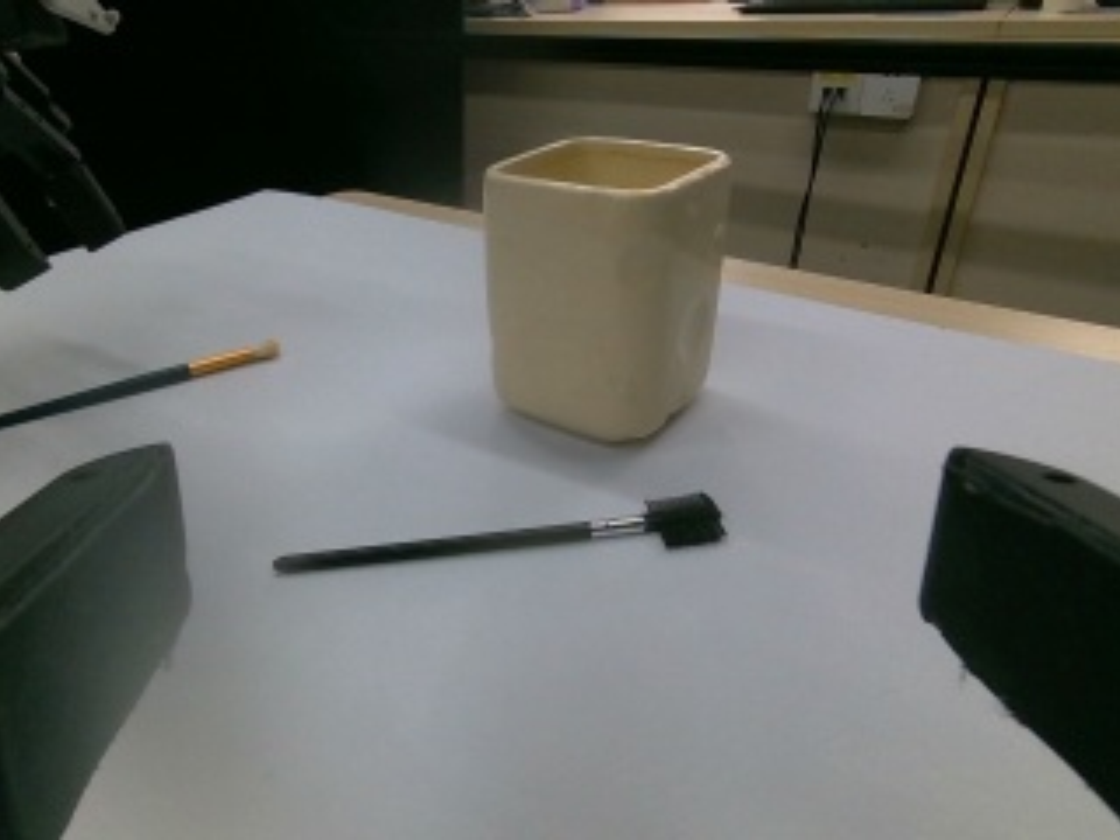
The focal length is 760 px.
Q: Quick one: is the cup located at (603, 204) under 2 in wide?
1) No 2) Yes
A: 1)
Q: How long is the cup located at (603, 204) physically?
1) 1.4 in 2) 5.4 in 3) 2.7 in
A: 2)
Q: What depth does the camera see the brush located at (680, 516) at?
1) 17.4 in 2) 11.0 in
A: 2)
